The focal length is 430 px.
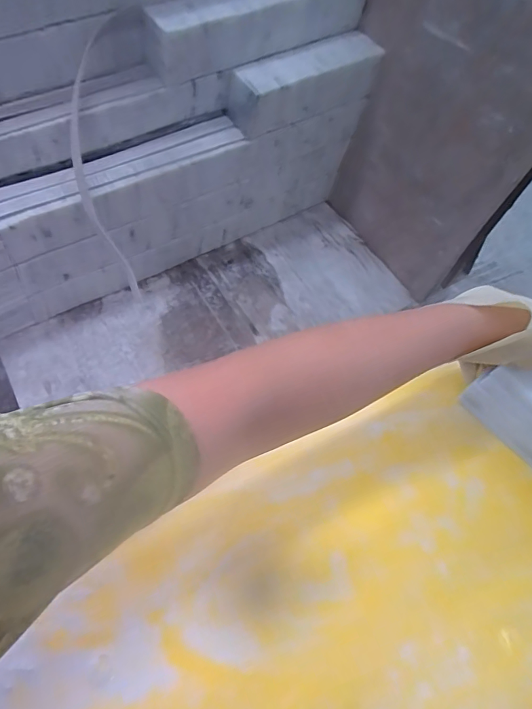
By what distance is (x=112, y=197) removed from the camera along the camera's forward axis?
89.1 cm

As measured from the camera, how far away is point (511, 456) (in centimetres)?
42.8

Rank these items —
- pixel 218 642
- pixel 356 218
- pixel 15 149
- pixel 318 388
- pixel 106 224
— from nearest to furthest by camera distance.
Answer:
pixel 318 388 < pixel 218 642 < pixel 15 149 < pixel 106 224 < pixel 356 218

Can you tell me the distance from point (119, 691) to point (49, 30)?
1.013 meters

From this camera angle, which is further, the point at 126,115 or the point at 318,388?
the point at 126,115

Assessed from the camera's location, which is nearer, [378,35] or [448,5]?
[448,5]

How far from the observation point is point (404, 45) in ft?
2.972

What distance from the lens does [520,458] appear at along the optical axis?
428mm

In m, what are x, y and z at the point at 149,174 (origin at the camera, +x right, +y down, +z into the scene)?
(-0.252, -0.391, 0.910)

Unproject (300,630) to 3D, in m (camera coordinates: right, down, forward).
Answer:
(0.027, 0.224, 0.360)

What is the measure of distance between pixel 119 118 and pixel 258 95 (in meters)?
0.297

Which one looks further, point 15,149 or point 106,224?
point 106,224

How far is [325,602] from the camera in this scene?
1.211 feet

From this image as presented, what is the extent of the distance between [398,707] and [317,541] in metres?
0.127

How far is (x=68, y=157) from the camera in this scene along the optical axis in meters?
0.864

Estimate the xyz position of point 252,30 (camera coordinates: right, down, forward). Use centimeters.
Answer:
(-2.8, -67.1, 87.0)

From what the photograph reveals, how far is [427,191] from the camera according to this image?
1024 mm

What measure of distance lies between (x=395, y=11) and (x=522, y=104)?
373 mm

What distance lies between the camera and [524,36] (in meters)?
0.749

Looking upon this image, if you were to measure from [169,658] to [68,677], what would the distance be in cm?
7.9

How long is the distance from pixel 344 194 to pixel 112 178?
66.3 cm

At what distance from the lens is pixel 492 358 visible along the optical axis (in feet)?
1.089

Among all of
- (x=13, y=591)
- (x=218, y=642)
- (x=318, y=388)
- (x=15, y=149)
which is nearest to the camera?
(x=13, y=591)
